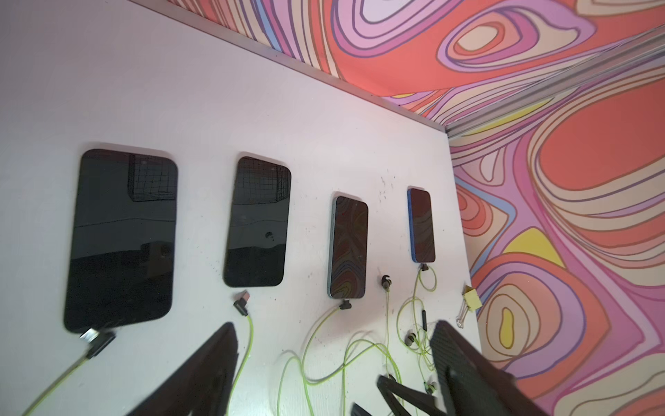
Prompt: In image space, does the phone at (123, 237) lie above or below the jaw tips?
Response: Above.

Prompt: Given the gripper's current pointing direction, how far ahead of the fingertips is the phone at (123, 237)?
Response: 11.3 cm.

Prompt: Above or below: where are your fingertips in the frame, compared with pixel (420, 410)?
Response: Above.

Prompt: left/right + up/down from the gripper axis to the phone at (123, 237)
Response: Left 19.1 cm, then down 3.2 cm.

